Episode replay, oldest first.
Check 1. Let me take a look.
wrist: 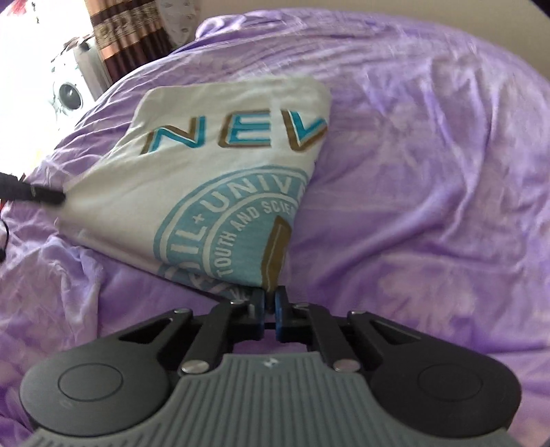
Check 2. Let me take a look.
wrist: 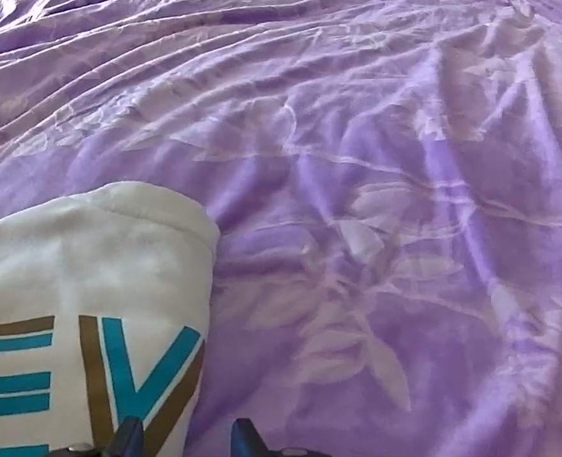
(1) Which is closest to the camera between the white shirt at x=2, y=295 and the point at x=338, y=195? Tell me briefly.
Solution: The white shirt at x=2, y=295, it seems.
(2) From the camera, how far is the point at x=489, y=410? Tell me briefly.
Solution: Maybe 186 mm.
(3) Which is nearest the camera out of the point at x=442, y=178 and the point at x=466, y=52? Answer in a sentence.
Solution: The point at x=442, y=178 is nearer the lens.
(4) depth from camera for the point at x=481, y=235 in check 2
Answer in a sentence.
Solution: It's 276 mm away.
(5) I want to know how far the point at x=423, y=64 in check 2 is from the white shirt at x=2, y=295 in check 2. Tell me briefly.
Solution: Roughly 431 mm in a straight line.
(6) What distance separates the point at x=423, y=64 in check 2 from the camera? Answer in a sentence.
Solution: I'd estimate 458 mm.
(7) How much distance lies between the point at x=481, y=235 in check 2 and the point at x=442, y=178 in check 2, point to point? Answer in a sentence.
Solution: It comes to 55 mm.
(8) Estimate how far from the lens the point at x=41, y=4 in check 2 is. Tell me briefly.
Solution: Approximately 645 mm.
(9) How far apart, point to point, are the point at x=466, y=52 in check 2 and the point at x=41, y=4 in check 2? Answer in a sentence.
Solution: The distance is about 619 mm.
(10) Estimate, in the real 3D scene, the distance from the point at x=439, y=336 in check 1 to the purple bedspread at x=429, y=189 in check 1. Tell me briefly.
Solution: Around 142 mm, point to point.
